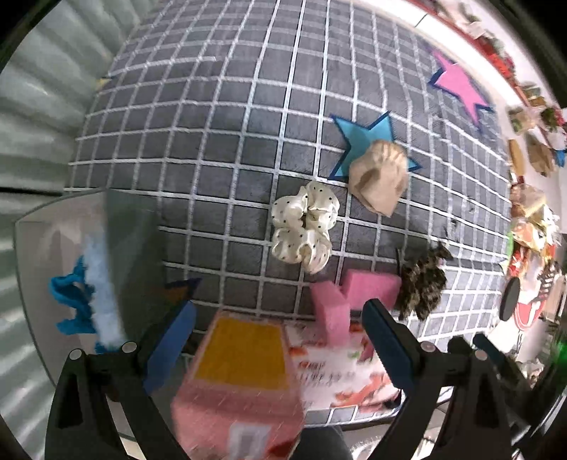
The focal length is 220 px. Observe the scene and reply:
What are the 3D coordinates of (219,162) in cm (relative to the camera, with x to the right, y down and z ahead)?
(-7.0, -9.4, 24.1)

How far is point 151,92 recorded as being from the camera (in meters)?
0.22

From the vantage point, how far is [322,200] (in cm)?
23.0

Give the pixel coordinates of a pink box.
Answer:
(241,386)

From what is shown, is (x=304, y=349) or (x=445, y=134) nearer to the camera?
(x=304, y=349)

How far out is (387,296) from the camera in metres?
0.26

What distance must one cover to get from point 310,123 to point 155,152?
0.666 feet

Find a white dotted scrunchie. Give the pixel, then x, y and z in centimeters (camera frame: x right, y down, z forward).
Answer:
[305,226], at (2.8, -1.5, 22.6)

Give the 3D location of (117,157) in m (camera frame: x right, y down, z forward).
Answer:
(-0.222, -0.115, 0.224)

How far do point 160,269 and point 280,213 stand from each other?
0.526 ft

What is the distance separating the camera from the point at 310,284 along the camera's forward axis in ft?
0.86

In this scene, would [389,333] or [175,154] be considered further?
[175,154]

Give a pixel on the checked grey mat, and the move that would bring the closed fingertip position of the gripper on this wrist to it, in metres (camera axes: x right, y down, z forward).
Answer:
[220, 149], offset (-0.070, -0.146, 0.109)

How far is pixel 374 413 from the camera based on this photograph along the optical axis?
0.950 feet

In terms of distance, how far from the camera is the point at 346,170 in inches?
10.07

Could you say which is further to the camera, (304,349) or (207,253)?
(207,253)

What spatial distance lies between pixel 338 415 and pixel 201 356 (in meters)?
0.29

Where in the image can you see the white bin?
(53, 226)

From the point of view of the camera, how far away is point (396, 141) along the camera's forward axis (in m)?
0.26

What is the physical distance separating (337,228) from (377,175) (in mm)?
82

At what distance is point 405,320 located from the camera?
0.927ft
